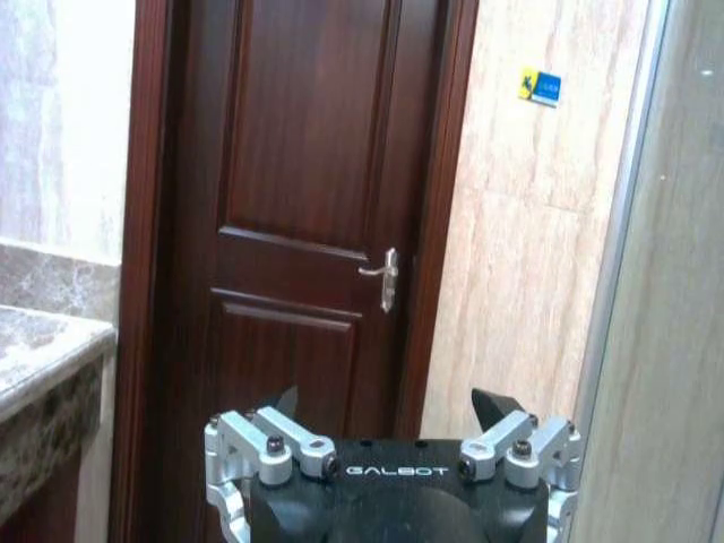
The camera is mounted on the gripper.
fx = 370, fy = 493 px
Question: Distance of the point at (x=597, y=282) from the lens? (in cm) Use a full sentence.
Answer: The point at (x=597, y=282) lies at roughly 109.9 cm from the camera.

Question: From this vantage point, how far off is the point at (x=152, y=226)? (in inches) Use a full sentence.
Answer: Along the camera's viewing axis, the point at (x=152, y=226) is 35.7 in out.

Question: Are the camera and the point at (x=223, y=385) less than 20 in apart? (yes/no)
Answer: No.

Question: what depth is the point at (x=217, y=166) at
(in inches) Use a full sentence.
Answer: The z-distance from the camera to the point at (x=217, y=166) is 40.0 in.

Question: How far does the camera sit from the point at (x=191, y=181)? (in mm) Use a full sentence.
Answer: The point at (x=191, y=181) has a depth from the camera of 1010 mm.

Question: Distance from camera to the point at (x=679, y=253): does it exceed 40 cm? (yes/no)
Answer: Yes.

